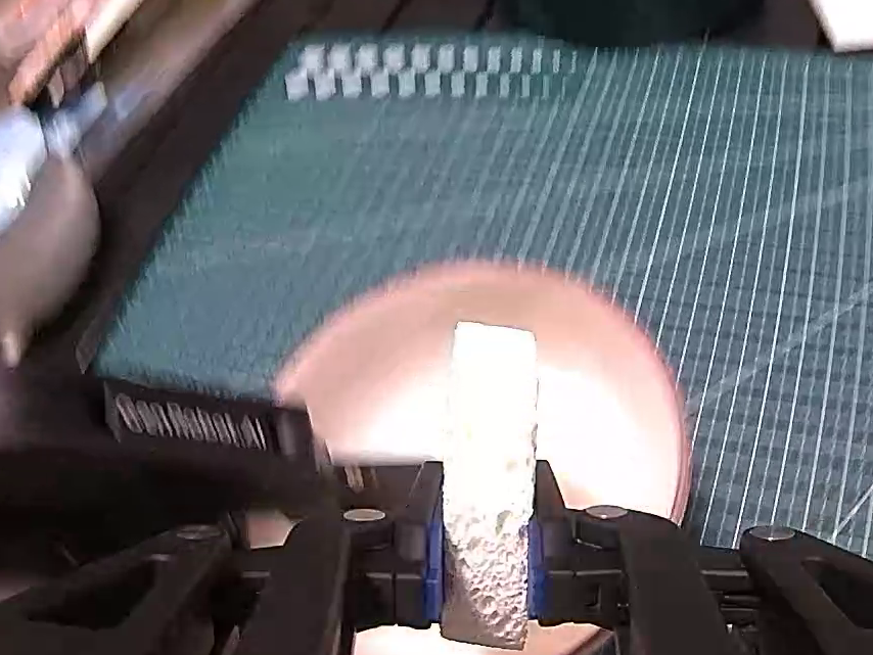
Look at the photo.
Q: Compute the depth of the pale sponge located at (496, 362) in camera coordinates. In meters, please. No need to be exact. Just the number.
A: 0.11
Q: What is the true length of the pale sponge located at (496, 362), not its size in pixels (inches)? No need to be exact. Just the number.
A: 2
